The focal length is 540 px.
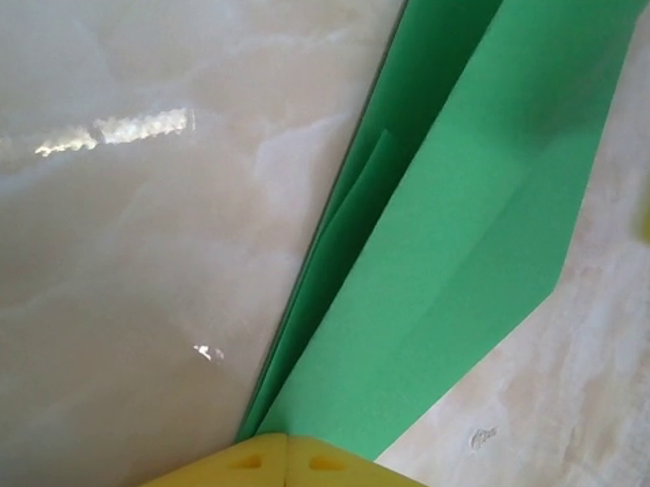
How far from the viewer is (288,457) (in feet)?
0.260

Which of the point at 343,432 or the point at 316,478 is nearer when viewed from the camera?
the point at 316,478

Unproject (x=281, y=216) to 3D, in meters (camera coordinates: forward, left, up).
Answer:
(0.085, 0.007, 0.004)

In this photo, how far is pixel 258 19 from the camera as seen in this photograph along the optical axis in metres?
0.076

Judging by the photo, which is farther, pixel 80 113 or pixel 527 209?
pixel 527 209

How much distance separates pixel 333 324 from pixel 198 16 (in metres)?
0.055

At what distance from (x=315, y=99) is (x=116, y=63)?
0.033m

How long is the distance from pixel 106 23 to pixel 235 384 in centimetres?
5.5

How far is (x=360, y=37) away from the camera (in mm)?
91

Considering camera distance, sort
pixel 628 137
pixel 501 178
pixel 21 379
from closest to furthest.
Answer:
1. pixel 21 379
2. pixel 501 178
3. pixel 628 137

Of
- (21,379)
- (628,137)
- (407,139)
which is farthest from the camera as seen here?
(628,137)

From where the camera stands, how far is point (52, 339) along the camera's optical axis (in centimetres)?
6.3

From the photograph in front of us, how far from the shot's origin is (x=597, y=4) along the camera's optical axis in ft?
0.483

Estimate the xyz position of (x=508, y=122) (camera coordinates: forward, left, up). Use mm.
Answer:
(126, -41, 27)

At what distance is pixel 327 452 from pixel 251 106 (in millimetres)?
54

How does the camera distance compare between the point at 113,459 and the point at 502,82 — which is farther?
the point at 502,82

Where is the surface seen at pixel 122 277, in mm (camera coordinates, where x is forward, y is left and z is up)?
(68, 26, -4)

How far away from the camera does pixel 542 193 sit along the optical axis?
0.146 m

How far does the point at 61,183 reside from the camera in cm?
6.1

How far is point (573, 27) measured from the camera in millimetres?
141

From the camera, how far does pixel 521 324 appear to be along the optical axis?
6.04 inches

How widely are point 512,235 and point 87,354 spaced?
4.24 inches

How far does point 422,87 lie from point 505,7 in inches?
1.25
